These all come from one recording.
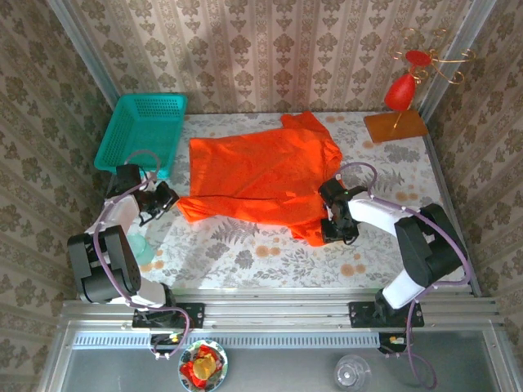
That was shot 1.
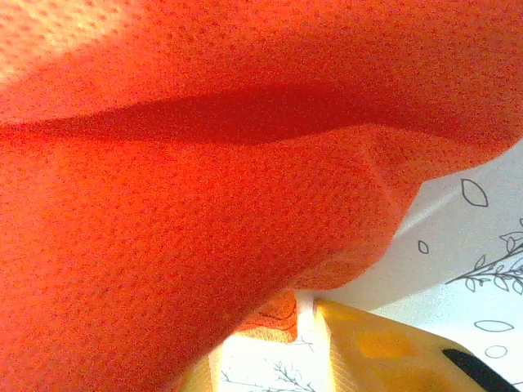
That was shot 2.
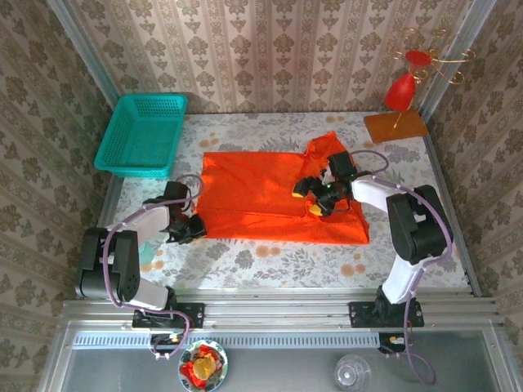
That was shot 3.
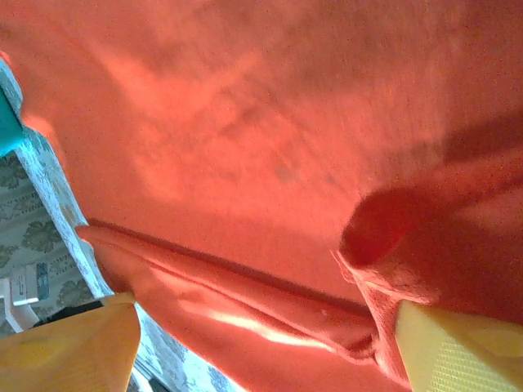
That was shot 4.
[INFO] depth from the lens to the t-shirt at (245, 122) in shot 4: 0.128 m.
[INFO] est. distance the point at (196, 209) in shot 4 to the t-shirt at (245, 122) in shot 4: 0.076 m.
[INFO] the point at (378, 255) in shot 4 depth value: 0.104 m.
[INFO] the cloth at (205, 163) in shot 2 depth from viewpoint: 0.059 m.
